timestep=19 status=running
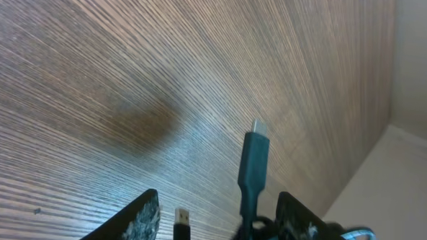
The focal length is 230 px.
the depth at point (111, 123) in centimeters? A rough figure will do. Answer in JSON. {"estimate_cm": 20}
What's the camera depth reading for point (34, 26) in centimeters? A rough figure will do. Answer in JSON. {"estimate_cm": 14}
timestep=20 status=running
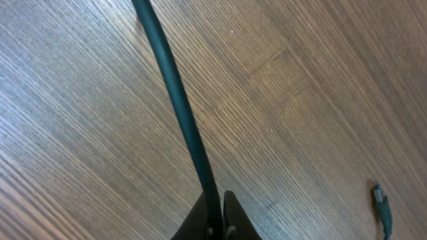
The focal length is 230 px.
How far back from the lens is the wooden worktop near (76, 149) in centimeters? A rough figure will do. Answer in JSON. {"estimate_cm": 18}
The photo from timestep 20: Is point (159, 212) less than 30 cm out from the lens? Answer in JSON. {"estimate": true}
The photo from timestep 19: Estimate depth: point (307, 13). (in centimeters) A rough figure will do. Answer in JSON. {"estimate_cm": 28}
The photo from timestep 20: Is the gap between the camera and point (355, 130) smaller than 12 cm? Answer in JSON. {"estimate": false}
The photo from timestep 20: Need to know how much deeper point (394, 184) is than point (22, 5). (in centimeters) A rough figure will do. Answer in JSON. {"estimate_cm": 6}
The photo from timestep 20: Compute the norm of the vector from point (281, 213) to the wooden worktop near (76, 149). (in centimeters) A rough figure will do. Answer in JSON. {"estimate_cm": 18}
